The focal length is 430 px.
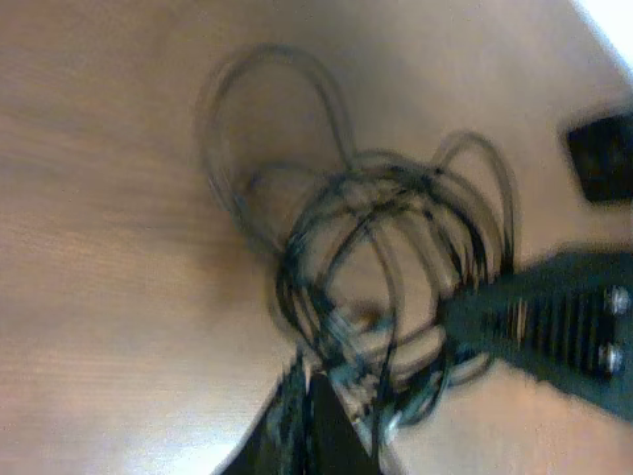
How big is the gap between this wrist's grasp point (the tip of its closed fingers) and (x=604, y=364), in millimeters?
125

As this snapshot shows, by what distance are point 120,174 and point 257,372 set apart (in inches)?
4.74

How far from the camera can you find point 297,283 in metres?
0.24

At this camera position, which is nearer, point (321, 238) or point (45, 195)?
point (45, 195)

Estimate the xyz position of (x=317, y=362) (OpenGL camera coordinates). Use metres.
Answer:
(0.000, -0.071, -0.244)

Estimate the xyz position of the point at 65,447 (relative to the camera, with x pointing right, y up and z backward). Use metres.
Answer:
(-0.102, -0.085, -0.171)

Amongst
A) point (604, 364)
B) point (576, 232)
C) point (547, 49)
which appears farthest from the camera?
point (576, 232)

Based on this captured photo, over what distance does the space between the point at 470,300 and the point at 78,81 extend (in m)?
0.19

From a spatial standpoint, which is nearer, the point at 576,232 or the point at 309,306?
the point at 309,306

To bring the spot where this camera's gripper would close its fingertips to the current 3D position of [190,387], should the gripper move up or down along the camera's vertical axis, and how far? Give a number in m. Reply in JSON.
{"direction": "down", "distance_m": 0.038}

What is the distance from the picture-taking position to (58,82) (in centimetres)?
17.3

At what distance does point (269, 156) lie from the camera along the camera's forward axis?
0.23 metres

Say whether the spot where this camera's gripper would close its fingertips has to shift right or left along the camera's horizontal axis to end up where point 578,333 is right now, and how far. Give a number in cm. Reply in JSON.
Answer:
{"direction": "right", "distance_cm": 10.1}

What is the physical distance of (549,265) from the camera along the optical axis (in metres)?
0.17

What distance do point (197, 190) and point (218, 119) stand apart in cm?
3.9

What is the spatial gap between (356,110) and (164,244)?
0.497ft

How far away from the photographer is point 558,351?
0.16 meters

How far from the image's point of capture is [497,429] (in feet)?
1.24

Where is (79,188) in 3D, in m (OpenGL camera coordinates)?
(-0.099, 0.021, -0.177)

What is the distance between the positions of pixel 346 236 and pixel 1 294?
0.18 metres

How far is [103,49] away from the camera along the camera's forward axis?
7.23 inches

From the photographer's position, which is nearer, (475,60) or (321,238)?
(321,238)

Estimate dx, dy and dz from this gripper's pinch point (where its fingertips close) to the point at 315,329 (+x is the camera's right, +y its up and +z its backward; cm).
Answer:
(0.1, -1.8, -14.9)

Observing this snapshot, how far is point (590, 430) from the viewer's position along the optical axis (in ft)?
1.67

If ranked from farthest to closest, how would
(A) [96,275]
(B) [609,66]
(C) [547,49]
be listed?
(B) [609,66]
(C) [547,49]
(A) [96,275]

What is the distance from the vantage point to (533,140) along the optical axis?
43.2 centimetres

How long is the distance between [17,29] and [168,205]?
8.8 centimetres
